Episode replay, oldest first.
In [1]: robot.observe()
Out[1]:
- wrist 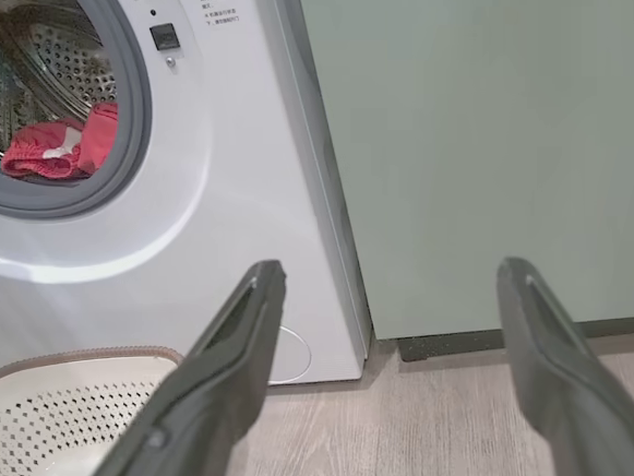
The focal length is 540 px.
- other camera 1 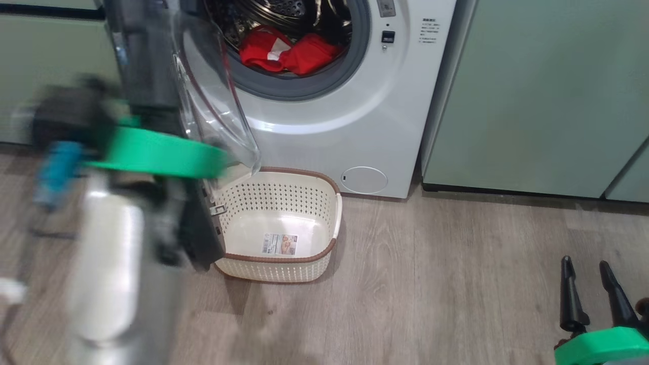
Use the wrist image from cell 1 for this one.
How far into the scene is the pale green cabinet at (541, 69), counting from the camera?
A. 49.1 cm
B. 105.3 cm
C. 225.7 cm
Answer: A
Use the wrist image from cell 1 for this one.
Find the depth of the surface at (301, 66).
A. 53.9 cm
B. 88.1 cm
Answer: A
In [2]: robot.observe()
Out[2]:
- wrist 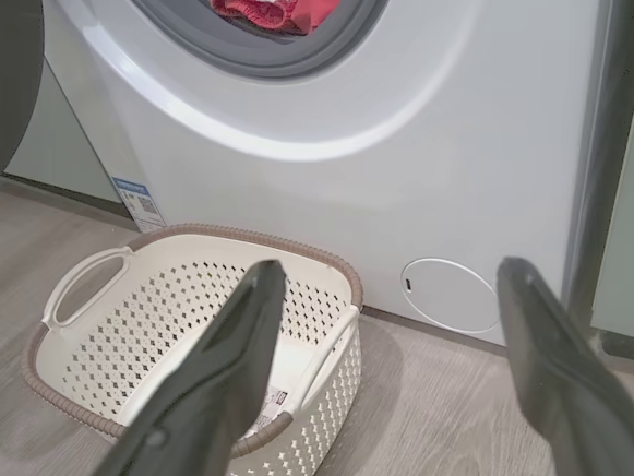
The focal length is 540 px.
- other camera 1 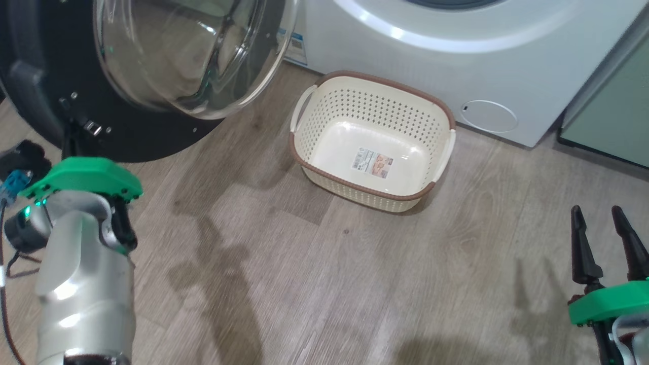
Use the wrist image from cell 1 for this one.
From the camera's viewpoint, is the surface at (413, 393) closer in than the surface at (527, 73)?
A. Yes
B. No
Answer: B
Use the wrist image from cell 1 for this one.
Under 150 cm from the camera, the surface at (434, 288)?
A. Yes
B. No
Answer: A
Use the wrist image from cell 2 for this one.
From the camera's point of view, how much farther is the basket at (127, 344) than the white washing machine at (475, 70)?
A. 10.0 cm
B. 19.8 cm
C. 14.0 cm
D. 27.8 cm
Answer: D
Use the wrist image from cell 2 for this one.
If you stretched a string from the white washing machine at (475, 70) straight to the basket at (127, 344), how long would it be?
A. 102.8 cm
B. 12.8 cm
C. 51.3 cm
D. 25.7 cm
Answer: C
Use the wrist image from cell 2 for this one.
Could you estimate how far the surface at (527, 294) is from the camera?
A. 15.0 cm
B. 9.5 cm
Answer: B
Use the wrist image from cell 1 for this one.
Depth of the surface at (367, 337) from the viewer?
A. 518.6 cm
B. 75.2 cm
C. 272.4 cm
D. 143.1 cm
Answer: B
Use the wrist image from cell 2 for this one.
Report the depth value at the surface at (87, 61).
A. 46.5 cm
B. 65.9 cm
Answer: B
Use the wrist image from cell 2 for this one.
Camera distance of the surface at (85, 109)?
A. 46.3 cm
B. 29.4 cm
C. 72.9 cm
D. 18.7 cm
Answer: C
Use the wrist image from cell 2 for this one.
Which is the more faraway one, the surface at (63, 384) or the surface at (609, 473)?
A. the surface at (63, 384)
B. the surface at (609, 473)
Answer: A
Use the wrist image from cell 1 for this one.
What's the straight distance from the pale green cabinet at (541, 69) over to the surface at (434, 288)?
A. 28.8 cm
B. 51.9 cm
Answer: A
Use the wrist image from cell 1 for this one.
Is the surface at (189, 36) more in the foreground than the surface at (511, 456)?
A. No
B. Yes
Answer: B
